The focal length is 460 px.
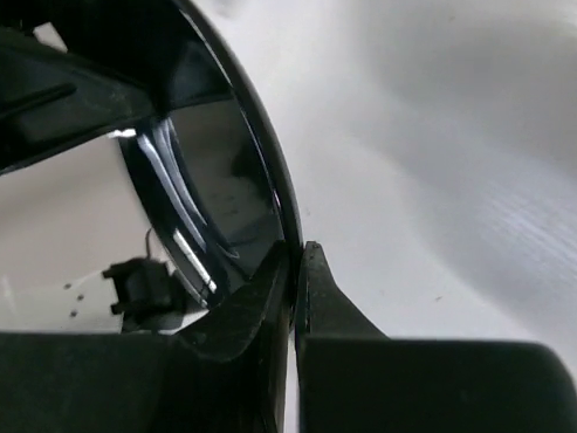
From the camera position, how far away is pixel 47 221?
79.0 cm

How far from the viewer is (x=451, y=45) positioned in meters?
0.27

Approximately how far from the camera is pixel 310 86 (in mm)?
402

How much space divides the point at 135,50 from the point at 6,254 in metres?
0.71

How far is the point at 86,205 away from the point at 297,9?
0.56m

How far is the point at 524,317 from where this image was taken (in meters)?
0.25

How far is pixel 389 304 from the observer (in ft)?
1.17

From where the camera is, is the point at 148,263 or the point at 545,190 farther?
the point at 148,263

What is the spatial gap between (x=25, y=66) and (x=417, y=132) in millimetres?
225

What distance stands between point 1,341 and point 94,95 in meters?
0.19

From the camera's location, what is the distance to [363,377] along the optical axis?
3.2 centimetres

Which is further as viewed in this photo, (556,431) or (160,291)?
(160,291)

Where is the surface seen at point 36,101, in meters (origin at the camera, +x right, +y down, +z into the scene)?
(-0.112, -0.052, 0.208)

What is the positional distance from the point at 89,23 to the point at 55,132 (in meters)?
0.06

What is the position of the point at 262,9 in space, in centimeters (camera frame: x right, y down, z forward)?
(-2.6, -21.0, 45.7)

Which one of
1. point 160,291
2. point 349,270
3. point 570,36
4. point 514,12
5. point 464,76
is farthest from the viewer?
point 160,291

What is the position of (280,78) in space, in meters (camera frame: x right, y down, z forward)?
(-0.008, -0.135, 0.446)

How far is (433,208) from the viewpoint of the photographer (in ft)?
0.99

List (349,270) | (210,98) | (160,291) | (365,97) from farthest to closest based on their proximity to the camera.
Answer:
(160,291) > (349,270) > (365,97) > (210,98)

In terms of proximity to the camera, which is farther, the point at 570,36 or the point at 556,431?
the point at 570,36

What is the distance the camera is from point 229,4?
0.52 metres

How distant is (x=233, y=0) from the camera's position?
0.51 meters

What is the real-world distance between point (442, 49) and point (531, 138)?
0.08 metres
